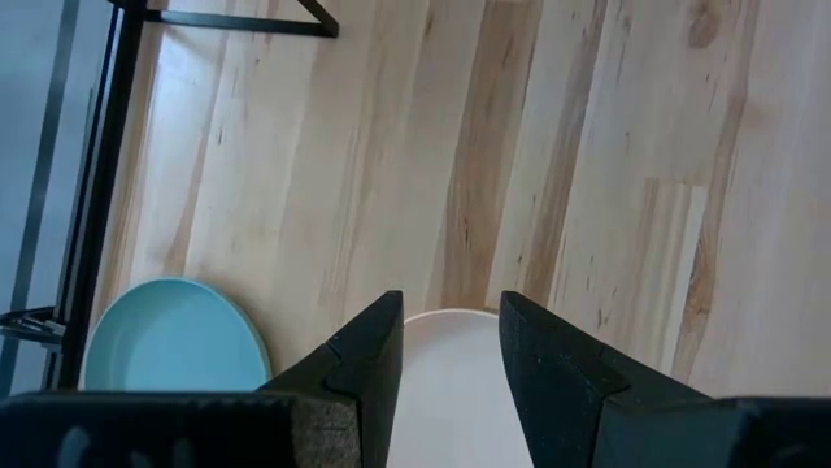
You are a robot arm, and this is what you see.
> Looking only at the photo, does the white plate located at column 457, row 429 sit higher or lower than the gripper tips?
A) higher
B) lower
B)
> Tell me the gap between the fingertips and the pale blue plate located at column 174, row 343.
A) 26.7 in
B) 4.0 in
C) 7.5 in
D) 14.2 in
D)
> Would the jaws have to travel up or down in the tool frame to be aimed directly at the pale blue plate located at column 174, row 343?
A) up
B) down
B)
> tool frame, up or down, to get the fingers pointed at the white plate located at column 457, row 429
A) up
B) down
B)
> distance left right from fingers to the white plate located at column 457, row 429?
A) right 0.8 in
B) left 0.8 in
A)
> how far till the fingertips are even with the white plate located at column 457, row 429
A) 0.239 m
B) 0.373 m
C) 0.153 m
C)
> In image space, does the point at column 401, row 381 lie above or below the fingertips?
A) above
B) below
B)
